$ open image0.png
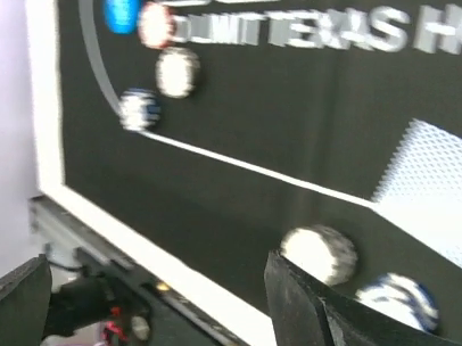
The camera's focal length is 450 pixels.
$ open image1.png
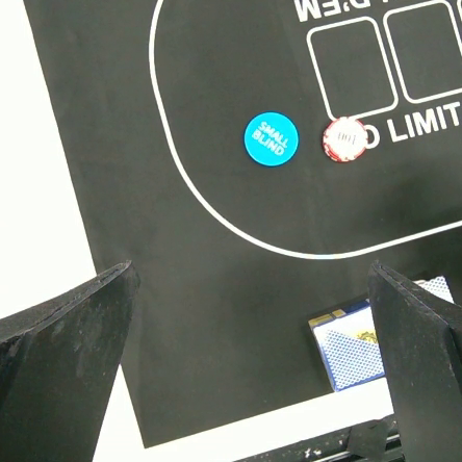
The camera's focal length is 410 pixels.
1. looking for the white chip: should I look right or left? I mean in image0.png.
left
